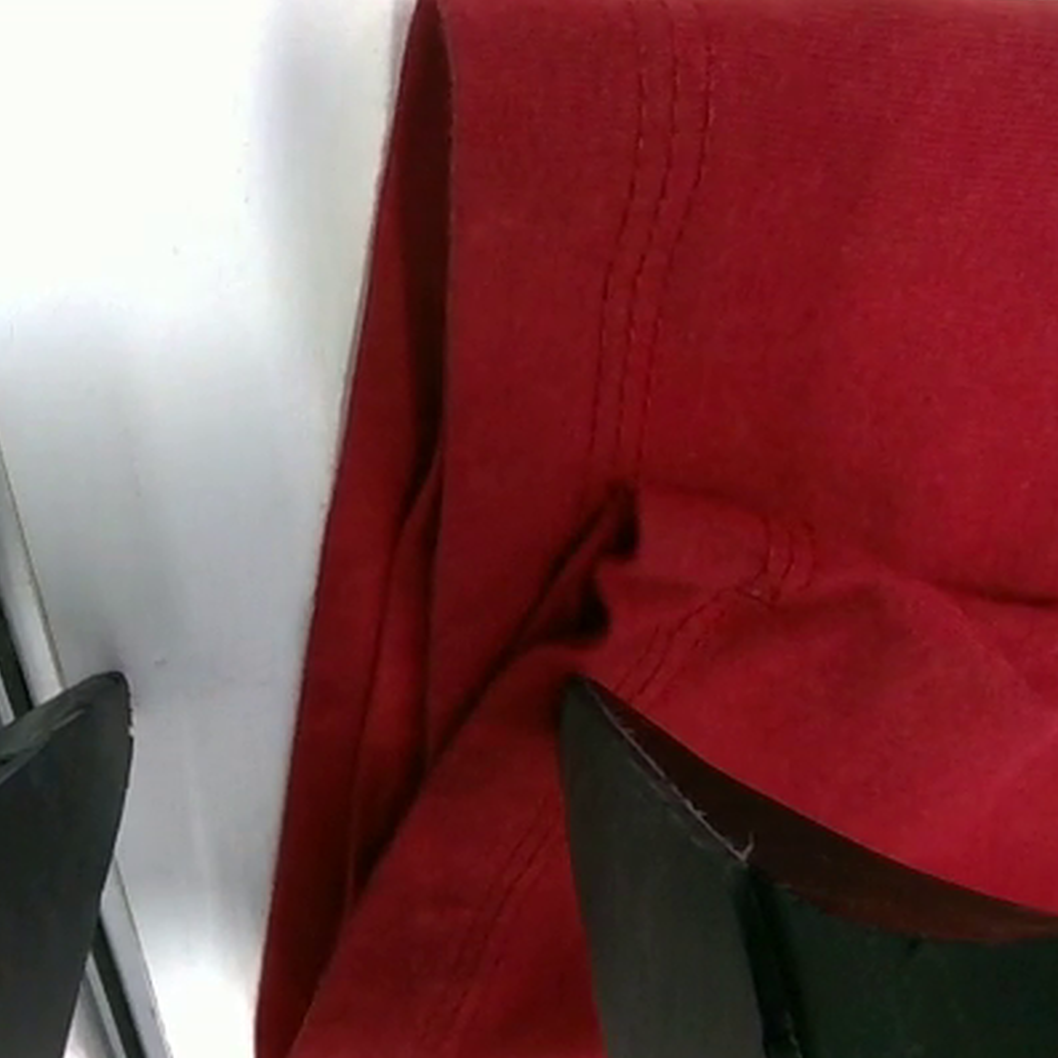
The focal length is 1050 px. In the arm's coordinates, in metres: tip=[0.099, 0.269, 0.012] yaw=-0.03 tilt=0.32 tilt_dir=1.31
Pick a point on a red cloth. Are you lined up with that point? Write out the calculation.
Red cloth: pixel (779, 390)
Where the gripper would land: (341, 700)
Gap right in the image ≈ 0.053 m
Gap up in the image ≈ 0.048 m
Image right, in the arm's axes = (cos(yaw), sin(yaw)) = (cos(-0.03), sin(-0.03)) = (1.000, -0.030)
Image up, in the arm's axes = (-sin(yaw), cos(yaw)) = (0.030, 1.000)
Move = gap right × image right + gap up × image up = 0.053 × (1.000, -0.030) + 0.048 × (0.030, 1.000) = (0.054, 0.046) m
Target = tip + move = (0.099, 0.269) + (0.054, 0.046) = (0.153, 0.315) m
Distance to move = √(0.054² + 0.046²) = 0.071 m
Lined up (within 0.02 m)? 0.071 ≥ 0.02, so no
